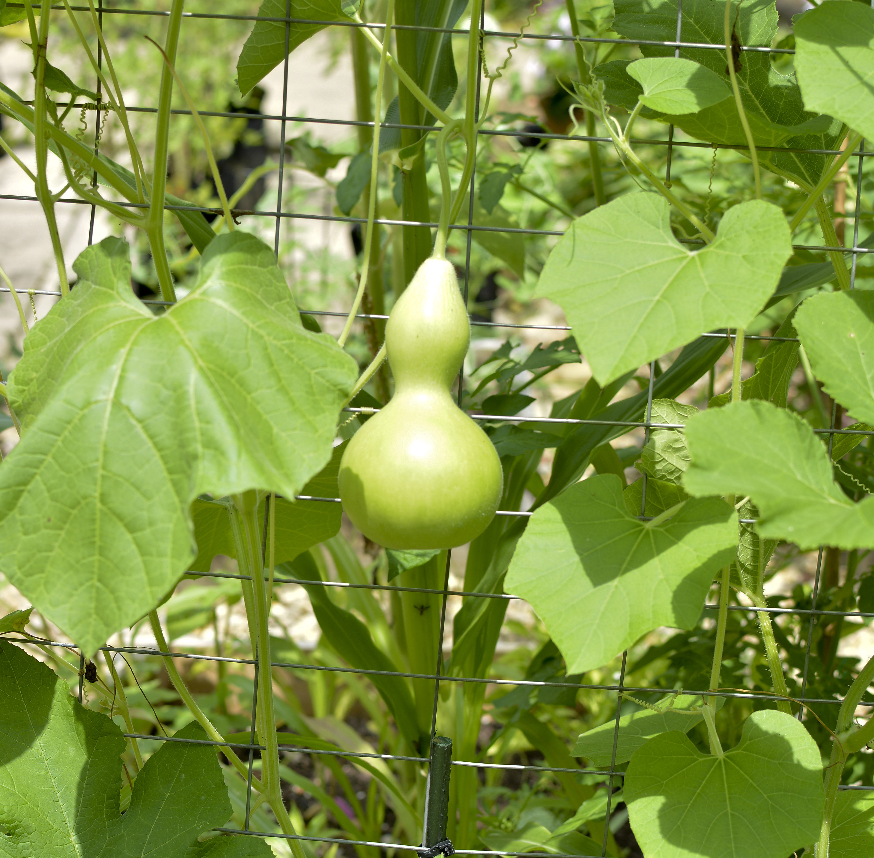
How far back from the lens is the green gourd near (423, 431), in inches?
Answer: 29.3 inches
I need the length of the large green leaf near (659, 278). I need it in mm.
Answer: 146 millimeters
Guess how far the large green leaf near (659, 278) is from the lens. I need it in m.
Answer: 0.718 meters
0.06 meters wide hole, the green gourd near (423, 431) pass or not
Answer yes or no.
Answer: no
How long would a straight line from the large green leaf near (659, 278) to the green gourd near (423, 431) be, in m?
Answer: 0.165 meters
